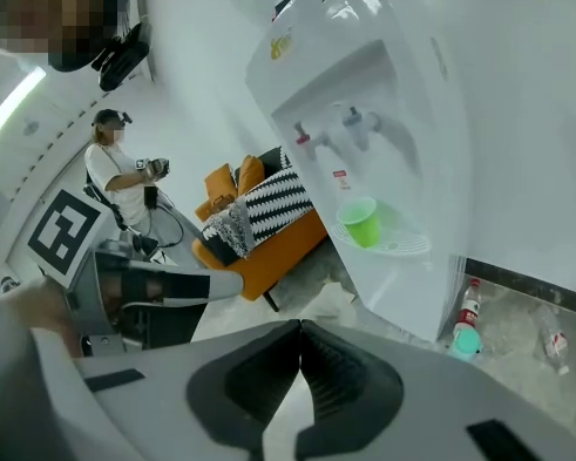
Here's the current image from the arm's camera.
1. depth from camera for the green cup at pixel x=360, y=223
Approximately 27 centimetres.
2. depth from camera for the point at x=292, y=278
Approximately 104 centimetres.
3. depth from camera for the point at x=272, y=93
Approximately 26 centimetres.
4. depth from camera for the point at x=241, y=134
Approximately 123 centimetres.
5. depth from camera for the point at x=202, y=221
Approximately 207 centimetres.
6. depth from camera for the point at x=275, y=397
Approximately 8 centimetres.
